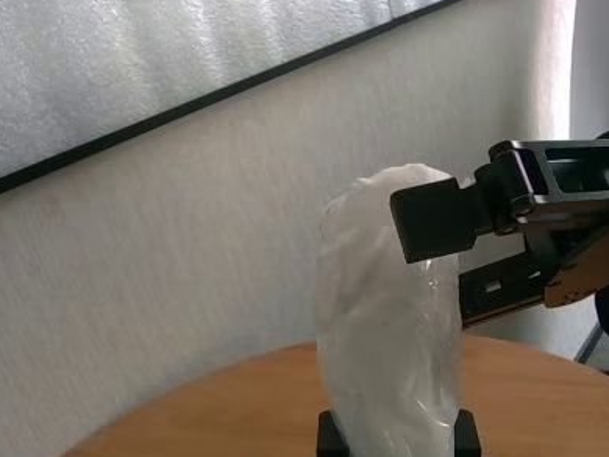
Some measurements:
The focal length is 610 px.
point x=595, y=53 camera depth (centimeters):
120.6
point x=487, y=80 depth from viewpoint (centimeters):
108.6
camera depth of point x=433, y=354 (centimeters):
16.0
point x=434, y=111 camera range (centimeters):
96.5
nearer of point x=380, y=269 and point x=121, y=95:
point x=380, y=269
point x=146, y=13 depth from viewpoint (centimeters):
57.3
